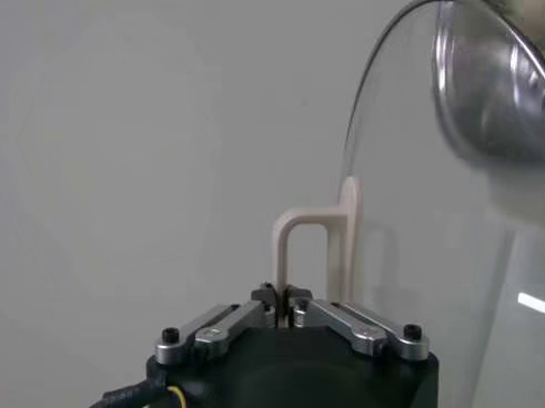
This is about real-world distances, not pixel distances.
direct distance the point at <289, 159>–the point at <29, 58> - 38.5 cm
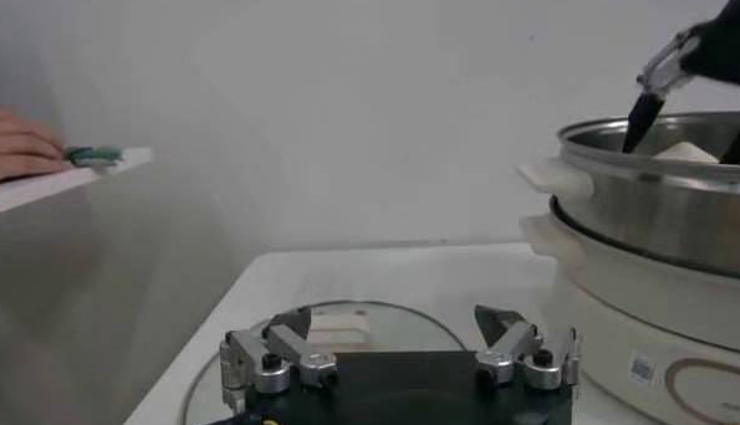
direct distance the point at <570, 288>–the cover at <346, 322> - 20.9 cm
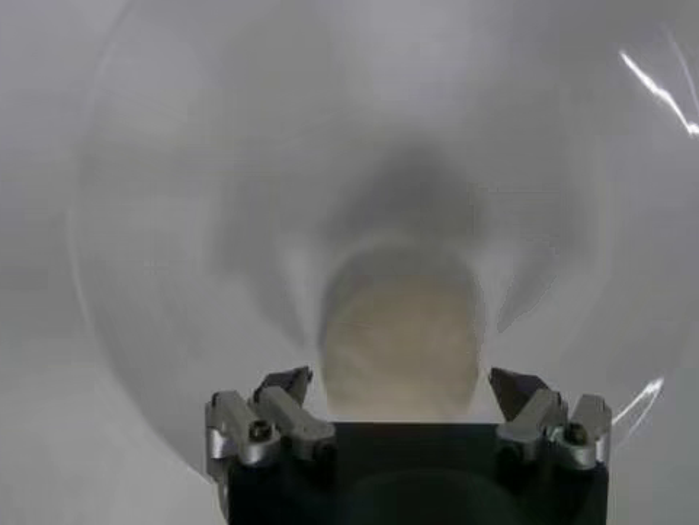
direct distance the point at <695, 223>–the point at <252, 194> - 23.7 cm
